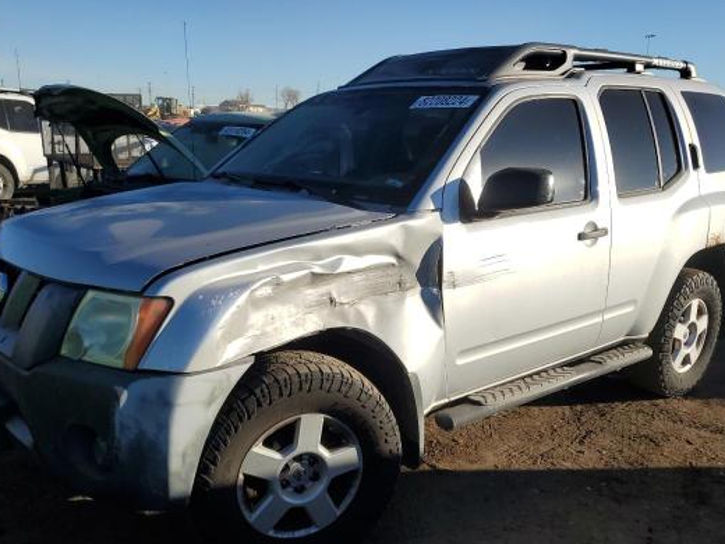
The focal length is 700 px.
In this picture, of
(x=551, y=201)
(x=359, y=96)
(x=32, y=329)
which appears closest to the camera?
(x=32, y=329)

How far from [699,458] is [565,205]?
161cm

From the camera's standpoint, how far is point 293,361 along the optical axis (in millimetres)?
2469

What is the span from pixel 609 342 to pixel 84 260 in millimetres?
2848

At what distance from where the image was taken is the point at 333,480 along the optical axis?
2.73 meters

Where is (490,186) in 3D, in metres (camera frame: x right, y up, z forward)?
(0.54, 0.37, 3.01)

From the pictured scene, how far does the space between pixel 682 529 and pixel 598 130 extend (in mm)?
1984

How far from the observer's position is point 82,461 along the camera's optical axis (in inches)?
89.5

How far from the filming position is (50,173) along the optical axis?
952 centimetres

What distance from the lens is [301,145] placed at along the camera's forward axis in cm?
371

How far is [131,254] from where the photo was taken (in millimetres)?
2381

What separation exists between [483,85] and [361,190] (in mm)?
809

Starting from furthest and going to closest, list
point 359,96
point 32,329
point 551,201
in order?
point 359,96, point 551,201, point 32,329

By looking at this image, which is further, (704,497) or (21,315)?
(704,497)

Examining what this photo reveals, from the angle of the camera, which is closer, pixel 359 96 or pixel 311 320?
pixel 311 320

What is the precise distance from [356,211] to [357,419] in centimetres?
84

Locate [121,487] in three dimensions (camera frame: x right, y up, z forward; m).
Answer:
(-0.76, -0.68, 2.20)

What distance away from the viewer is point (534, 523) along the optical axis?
3104 mm

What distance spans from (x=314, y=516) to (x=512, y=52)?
7.95 ft

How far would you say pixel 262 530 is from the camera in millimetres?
2517

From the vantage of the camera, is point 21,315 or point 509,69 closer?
point 21,315

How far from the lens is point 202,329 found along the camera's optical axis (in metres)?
2.21

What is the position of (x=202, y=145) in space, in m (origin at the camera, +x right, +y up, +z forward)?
(-1.77, 1.40, 7.84)
